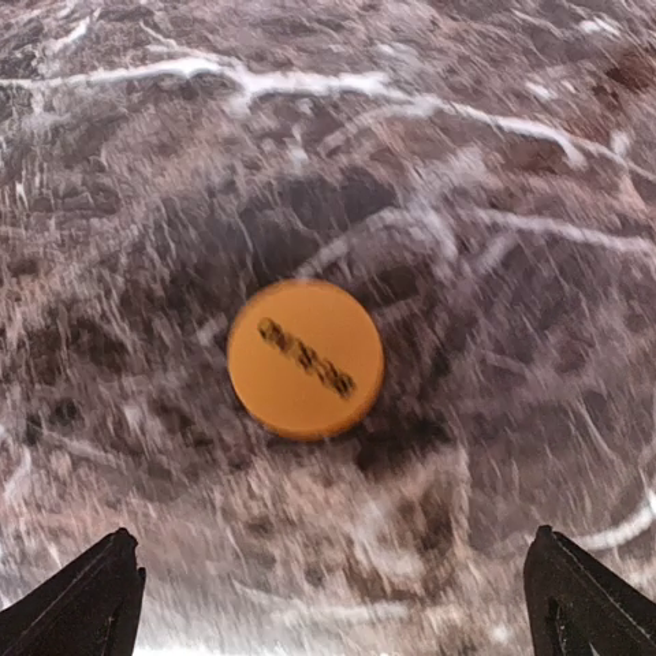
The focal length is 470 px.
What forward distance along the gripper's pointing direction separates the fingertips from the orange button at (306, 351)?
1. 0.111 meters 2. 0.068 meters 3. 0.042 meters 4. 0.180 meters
2
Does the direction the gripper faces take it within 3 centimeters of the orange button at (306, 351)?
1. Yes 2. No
1
